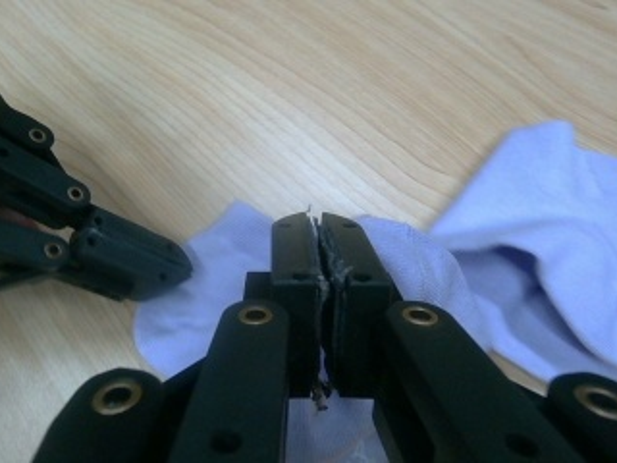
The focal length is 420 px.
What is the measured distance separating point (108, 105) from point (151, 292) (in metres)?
0.117

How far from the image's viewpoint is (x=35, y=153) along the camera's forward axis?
0.416 ft

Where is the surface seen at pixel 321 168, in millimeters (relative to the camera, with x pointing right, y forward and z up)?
(5, 192, 29)

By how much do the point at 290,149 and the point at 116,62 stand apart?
0.369ft

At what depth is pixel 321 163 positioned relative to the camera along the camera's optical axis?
0.194m

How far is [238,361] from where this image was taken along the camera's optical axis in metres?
0.060

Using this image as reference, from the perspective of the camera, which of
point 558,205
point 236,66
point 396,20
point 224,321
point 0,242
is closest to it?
point 224,321

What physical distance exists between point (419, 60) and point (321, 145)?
0.077 m

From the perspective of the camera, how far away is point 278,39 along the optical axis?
23.1 centimetres

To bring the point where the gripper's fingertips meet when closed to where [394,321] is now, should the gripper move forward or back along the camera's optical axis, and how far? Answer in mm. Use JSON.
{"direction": "back", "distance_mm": 41}

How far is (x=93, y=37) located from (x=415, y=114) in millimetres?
184

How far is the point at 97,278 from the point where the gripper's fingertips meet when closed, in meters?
0.071

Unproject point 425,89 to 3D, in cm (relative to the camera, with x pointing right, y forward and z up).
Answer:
(5.8, 21.7, 7.1)

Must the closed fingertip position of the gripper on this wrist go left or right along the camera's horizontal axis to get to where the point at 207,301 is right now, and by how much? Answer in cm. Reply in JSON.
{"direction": "left", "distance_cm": 3.7}

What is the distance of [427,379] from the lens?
0.191ft

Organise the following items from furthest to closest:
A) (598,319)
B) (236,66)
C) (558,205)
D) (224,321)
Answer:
(236,66) > (558,205) > (598,319) > (224,321)

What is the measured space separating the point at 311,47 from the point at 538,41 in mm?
122

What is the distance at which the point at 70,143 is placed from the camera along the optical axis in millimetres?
194

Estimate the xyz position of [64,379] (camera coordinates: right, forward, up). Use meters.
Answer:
(-0.090, 0.146, -0.054)

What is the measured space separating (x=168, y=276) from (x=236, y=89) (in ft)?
0.373

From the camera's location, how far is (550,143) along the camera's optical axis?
0.179 metres

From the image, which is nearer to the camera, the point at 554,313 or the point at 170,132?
the point at 554,313

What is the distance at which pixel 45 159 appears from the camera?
130mm

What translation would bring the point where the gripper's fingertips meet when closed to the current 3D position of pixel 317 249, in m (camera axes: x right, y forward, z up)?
(0.003, -0.020, 0.002)

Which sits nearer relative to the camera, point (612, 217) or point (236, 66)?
point (612, 217)

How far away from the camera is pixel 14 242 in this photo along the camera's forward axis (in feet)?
0.356

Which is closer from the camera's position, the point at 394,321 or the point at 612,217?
the point at 394,321
